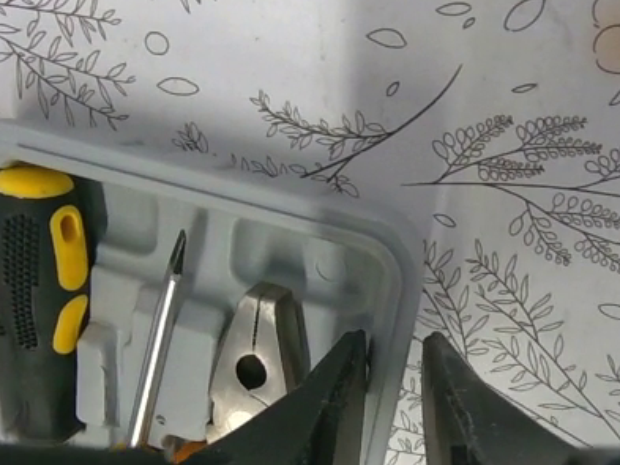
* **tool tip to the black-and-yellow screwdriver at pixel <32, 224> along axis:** 0.024 metres.
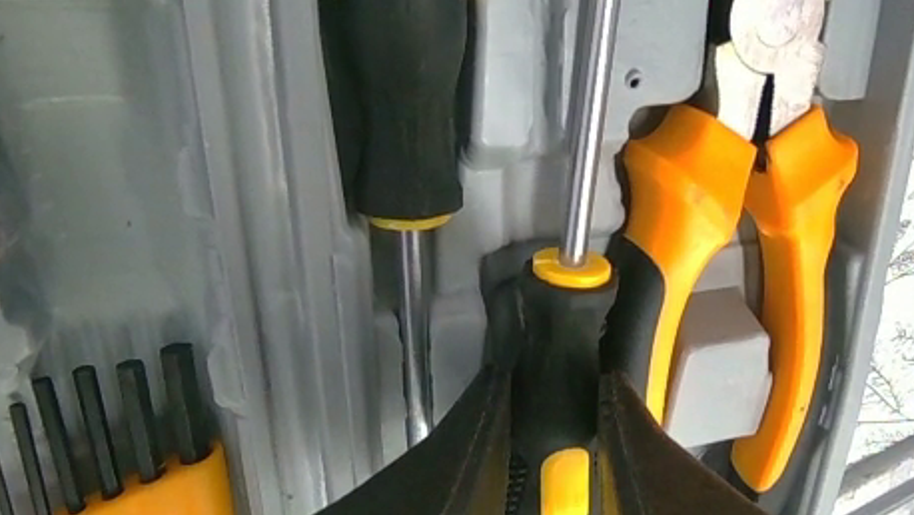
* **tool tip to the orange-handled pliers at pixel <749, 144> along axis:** 0.027 metres.
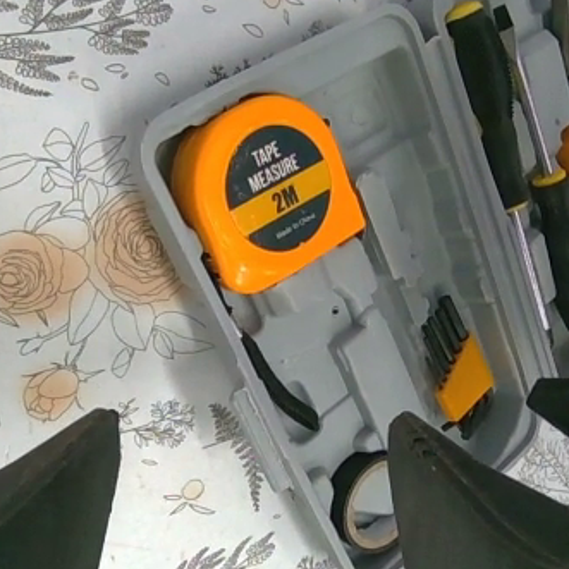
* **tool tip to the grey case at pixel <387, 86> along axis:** 0.157 metres.
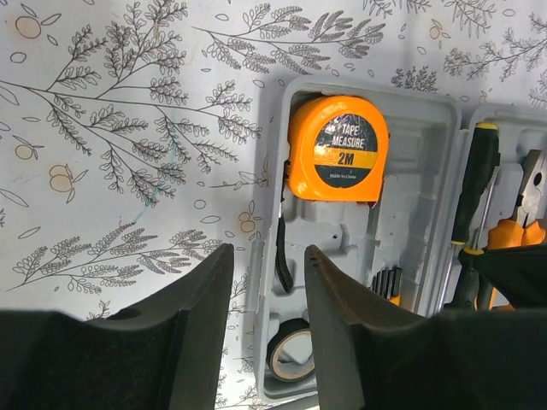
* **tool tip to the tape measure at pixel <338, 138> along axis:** 0.062 metres.
